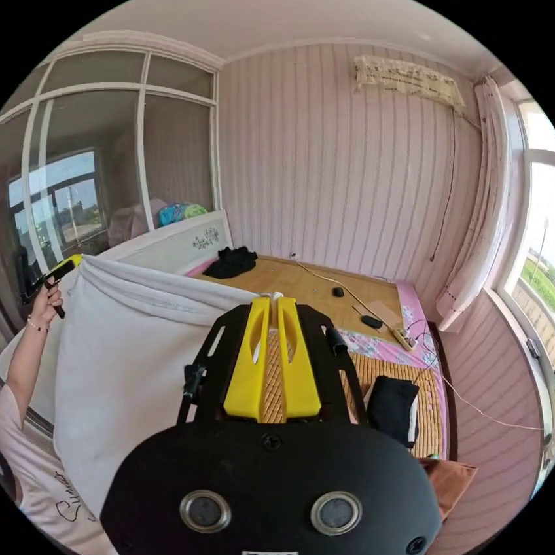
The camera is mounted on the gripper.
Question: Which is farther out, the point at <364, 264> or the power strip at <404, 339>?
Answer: The point at <364, 264>

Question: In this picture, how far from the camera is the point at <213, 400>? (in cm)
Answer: Approximately 5.5 centimeters

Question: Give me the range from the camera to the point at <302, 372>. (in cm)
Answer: Approximately 6.8 centimeters

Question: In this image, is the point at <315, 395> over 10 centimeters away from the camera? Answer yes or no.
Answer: No

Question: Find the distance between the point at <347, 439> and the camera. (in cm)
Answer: Approximately 3.8 centimeters

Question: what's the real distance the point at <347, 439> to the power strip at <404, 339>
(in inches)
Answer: Approximately 40.3 inches

